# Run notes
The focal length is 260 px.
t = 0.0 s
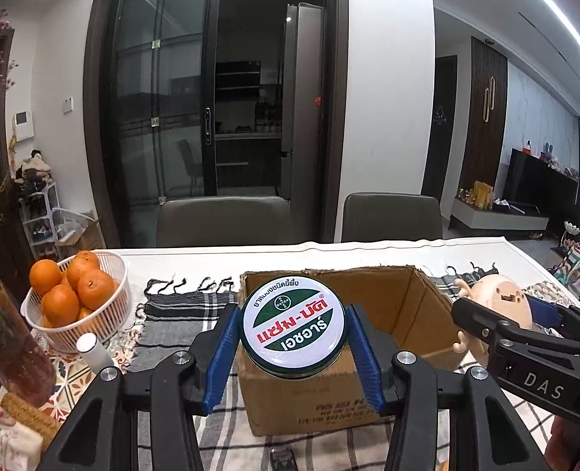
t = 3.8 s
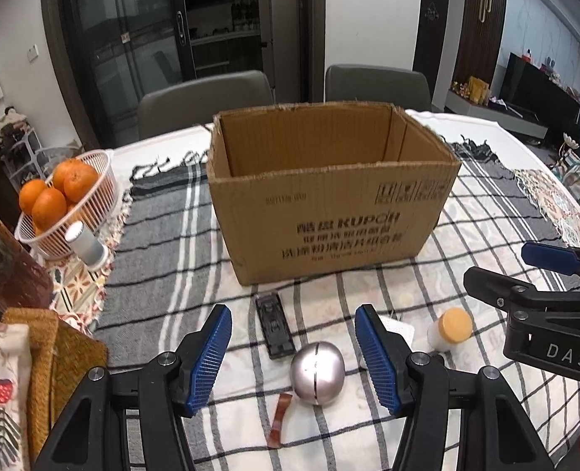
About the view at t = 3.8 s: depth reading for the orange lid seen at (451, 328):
0.21 meters
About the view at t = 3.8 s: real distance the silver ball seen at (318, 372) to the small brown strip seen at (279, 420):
0.06 meters
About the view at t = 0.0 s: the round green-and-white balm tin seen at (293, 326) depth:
0.10 meters
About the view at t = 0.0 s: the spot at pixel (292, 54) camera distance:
1.30 meters
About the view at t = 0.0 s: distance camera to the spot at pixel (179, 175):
1.44 meters
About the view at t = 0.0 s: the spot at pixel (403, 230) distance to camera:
0.75 meters
